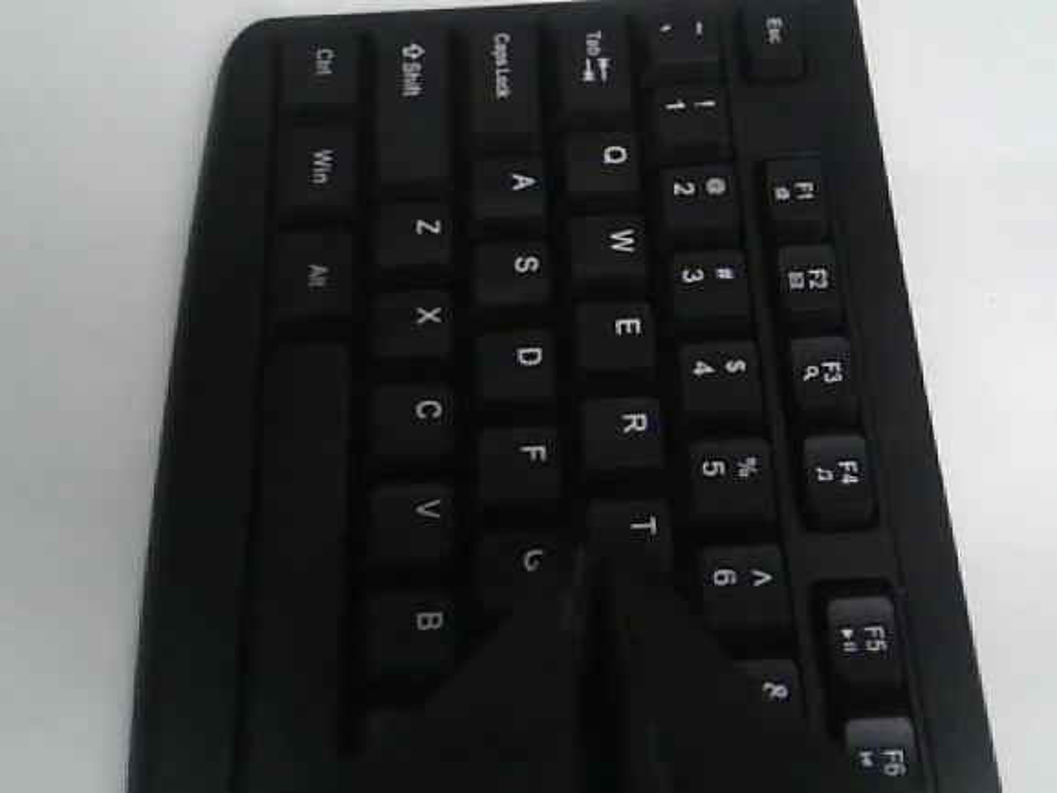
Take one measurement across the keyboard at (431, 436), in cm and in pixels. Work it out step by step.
Physical size ≈ 14.2 cm
Edge pixels: (161, 450), (927, 412)
Apparent size = √((927 - 161)² + (450 - 412)²) = 767 px
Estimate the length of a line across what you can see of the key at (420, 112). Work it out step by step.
Physical size ≈ 1.5 cm
Edge pixels: (374, 112), (449, 112)
Apparent size = 449 - 374 = 75 px
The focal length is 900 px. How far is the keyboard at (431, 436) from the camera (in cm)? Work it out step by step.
Depth = focal length · physical size / apparent size = 900 · 14.2 / 767 = 16.7 cm
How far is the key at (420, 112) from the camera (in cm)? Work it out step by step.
Depth = focal length · physical size / apparent size = 900 · 1.5 / 75 = 18.0 cm
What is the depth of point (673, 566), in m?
0.156
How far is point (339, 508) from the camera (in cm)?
16.0
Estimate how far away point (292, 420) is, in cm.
16.6
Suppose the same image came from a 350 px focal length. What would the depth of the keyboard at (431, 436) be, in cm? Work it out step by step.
Depth = focal length · physical size / apparent size = 350 · 14.2 / 767 = 6.5 cm
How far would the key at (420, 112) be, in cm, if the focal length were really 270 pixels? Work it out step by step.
Depth = focal length · physical size / apparent size = 270 · 1.5 / 75 = 5.4 cm
